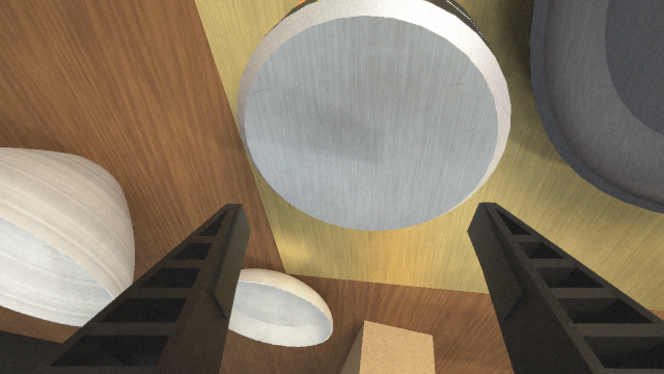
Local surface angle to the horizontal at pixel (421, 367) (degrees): 90
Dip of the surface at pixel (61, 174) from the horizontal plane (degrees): 56
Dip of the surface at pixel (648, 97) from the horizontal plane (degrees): 0
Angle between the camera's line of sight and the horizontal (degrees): 47
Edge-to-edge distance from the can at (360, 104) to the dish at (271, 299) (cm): 9.3
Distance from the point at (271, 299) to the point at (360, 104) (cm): 20.0
